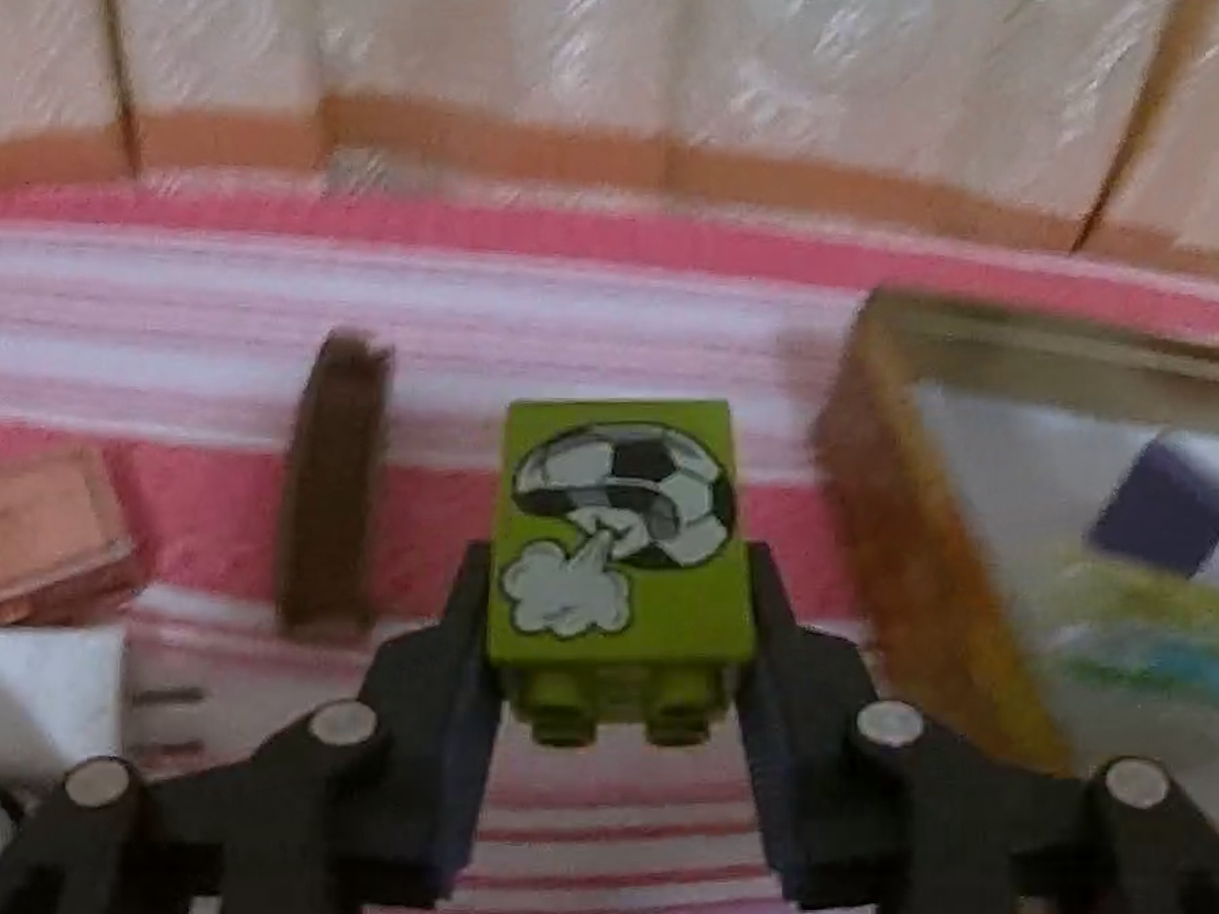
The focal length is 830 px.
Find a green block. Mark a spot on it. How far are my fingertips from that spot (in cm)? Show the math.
Where the fingertips would meet: pixel (615, 573), depth ~ 13.1 cm
Green block: pixel (622, 538), depth ~ 10.1 cm
Ahead = object depth - fingertip depth = 10.1 - 13.1 = -3.0 cm
Right of the fingertips ~ 0.1 cm
Down from the fingertips ~ -1.2 cm
Straight-line distance = sqrt(ahead**2 + right**2 + down**2) = sqrt((-3.0)**2 + 0.1**2 + (-1.2)**2) = 3.2 cm
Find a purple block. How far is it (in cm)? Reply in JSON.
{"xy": [1162, 508], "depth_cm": 21.2}
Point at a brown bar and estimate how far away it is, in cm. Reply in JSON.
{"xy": [335, 482], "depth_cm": 19.8}
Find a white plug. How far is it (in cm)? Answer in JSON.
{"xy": [23, 685], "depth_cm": 12.4}
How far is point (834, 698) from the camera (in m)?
0.09
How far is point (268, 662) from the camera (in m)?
0.17
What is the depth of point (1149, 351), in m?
0.28
